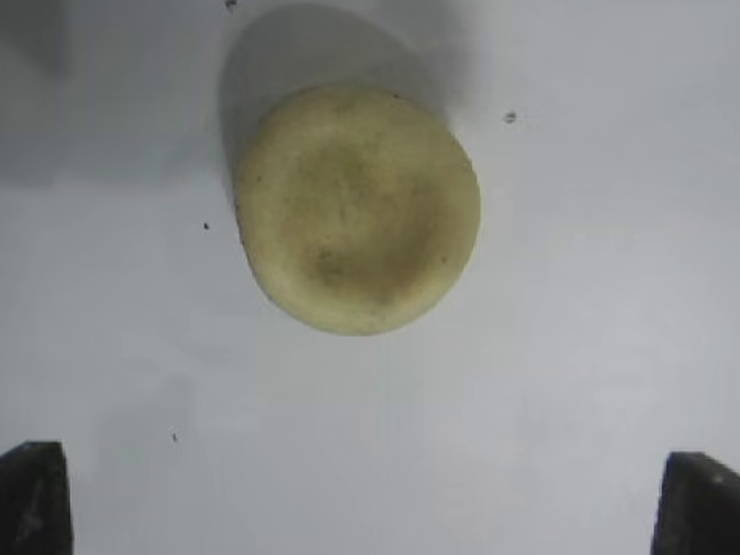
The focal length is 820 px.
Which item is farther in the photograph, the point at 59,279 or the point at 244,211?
the point at 59,279

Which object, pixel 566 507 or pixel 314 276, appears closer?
pixel 314 276

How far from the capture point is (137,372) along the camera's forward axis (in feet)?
0.792

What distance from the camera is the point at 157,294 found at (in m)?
0.235

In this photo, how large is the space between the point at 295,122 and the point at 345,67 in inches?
1.32

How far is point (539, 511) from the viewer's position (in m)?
0.252

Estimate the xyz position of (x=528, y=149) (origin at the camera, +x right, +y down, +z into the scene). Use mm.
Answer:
(43, -35, 224)

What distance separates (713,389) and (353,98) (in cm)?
13.7

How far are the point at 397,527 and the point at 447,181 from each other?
116mm

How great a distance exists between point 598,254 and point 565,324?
0.073 ft

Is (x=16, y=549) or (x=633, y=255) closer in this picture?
(x=16, y=549)

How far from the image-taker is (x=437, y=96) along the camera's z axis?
22.1cm

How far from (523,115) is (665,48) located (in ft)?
0.130

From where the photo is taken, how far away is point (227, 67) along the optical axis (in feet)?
0.720

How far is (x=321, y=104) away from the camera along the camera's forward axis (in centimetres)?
19.4

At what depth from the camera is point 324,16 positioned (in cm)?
21.6

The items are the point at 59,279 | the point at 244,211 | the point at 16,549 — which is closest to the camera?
the point at 16,549

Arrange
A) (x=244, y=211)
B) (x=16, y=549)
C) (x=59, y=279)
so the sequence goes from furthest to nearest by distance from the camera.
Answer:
(x=59, y=279) → (x=244, y=211) → (x=16, y=549)

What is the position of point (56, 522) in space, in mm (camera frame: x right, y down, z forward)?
(-44, 34, 115)

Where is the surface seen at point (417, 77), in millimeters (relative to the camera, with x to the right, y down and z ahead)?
(13, -53, 220)

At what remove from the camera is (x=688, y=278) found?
233 mm

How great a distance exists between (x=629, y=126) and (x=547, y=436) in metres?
0.093

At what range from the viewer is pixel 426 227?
0.659ft
